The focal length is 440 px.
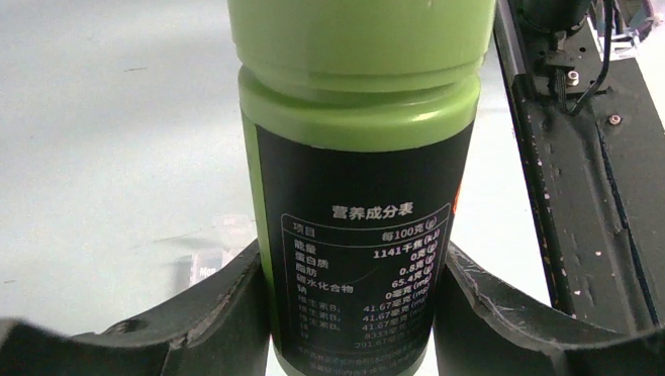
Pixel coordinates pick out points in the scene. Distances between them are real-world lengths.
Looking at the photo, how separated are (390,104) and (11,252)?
467 mm

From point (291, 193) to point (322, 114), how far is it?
18 millimetres

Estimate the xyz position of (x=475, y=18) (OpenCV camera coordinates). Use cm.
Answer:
(2.3, -2.7, 6.7)

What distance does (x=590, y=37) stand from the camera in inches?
16.21

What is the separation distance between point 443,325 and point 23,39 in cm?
61.3

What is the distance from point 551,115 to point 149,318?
0.41 m

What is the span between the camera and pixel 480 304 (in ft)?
0.28

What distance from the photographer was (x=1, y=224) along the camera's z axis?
43.1cm

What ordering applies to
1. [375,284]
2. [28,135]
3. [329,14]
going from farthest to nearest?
1. [28,135]
2. [375,284]
3. [329,14]

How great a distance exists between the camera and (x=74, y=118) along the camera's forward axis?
473 mm

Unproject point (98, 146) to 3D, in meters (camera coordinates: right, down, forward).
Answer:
(-0.235, -0.042, 0.454)

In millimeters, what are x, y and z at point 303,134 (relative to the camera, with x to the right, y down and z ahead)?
(-5, -9, 74)

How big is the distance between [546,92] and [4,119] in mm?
561

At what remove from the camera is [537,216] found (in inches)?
14.38

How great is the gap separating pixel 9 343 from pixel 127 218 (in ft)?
1.35

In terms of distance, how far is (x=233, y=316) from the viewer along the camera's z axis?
0.288 ft

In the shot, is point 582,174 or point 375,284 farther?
point 582,174

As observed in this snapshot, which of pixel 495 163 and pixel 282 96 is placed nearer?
pixel 282 96

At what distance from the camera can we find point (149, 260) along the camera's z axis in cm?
39.4

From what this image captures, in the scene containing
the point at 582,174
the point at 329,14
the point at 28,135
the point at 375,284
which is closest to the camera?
the point at 329,14

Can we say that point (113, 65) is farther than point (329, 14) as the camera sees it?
Yes

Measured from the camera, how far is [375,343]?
0.11 m

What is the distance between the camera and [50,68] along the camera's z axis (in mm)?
509
